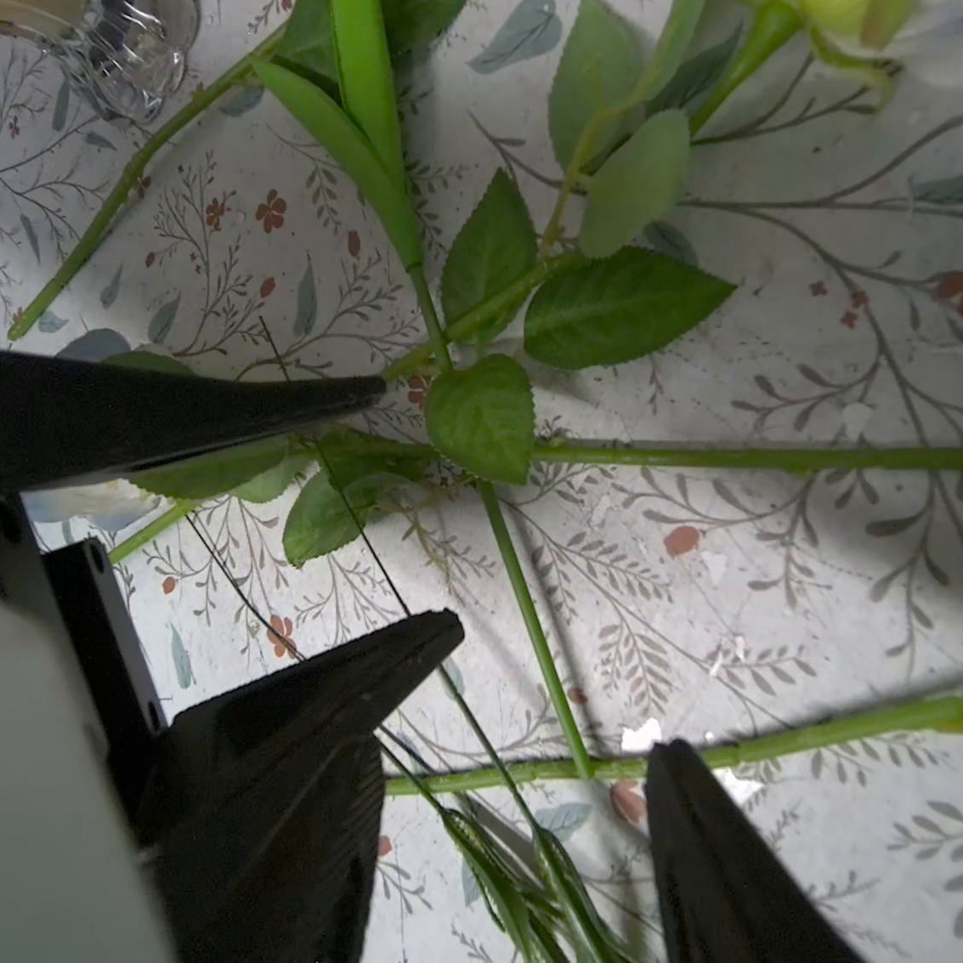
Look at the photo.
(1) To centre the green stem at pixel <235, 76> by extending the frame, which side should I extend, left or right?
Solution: left
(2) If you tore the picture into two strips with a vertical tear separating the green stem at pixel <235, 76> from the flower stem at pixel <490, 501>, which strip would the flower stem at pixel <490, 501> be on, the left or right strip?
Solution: right
